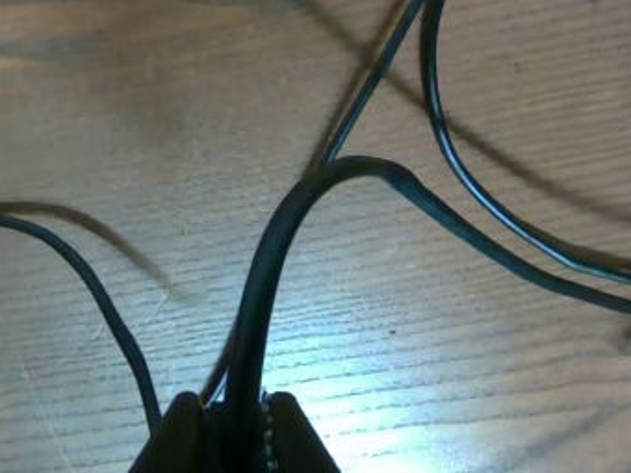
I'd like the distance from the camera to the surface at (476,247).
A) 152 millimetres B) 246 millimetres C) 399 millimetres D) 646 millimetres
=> B)
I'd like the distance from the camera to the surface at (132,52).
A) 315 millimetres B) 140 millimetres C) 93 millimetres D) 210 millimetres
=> D)
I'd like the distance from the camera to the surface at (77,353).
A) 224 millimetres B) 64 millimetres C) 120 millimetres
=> A)
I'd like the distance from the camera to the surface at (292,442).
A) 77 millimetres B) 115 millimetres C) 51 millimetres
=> A)
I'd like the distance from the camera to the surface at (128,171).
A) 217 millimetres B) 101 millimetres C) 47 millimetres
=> A)
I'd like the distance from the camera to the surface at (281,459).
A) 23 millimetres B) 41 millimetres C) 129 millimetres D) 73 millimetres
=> D)
